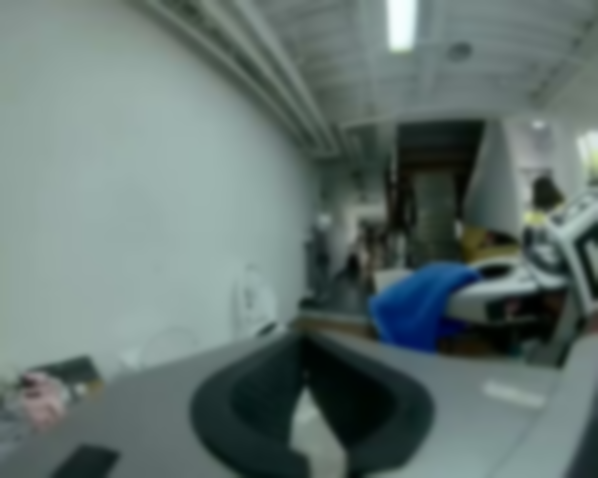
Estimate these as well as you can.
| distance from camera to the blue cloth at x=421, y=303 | 0.16 m |
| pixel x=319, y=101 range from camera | 2.12 m |
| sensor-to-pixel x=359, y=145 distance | 2.75 m |
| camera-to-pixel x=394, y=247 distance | 3.10 m |
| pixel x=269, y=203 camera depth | 2.00 m |
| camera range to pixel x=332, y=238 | 3.77 m |
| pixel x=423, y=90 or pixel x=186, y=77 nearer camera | Pixel x=186, y=77 |
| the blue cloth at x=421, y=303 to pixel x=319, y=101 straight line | 2.60 m |
